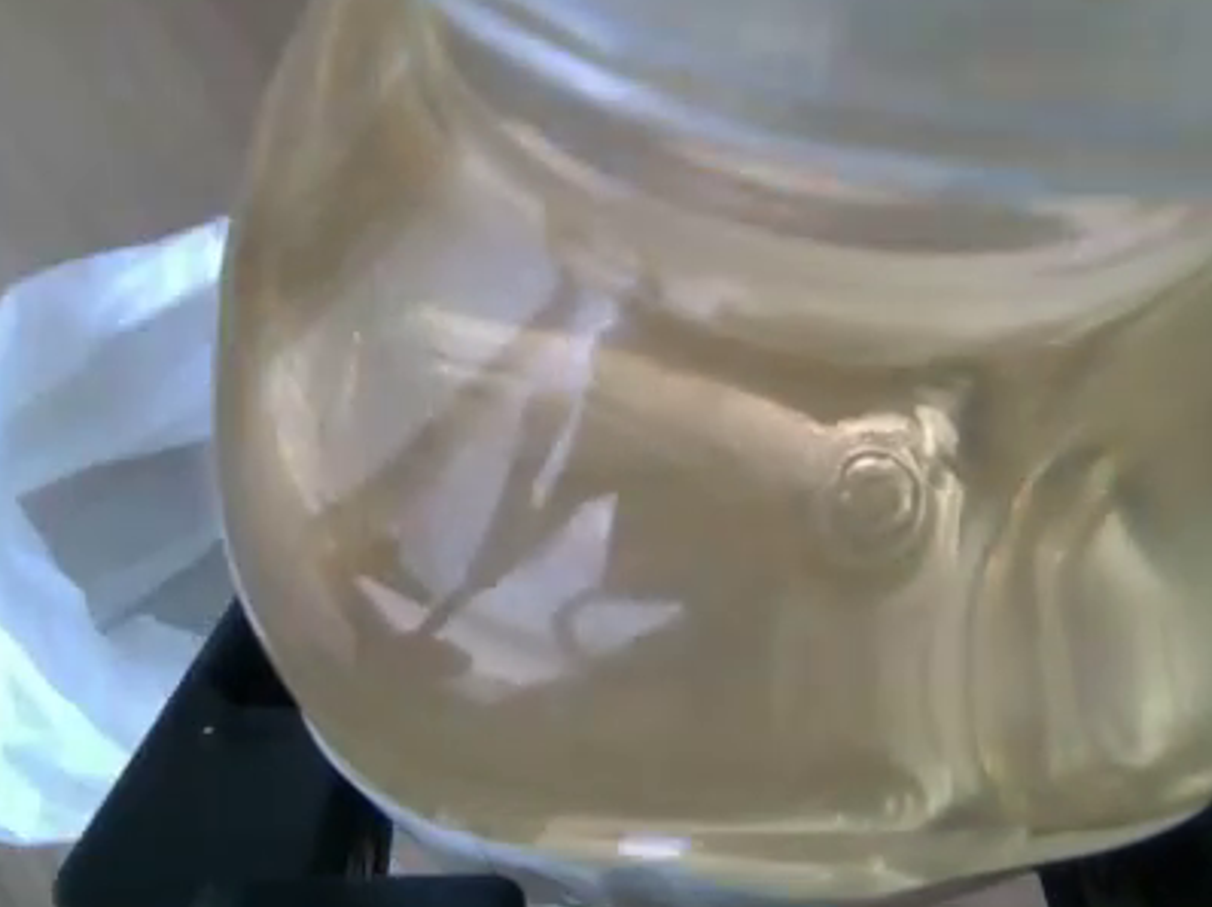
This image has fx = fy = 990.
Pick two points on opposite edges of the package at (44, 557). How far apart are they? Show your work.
Physical span ~ 20.9 cm
Edges: (40, 275), (49, 841)
Apparent span = sqrt((49 - 40)**2 + (841 - 275)**2) = 566 px
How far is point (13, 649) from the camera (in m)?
0.302
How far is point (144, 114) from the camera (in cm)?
54.2
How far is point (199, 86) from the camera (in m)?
0.571
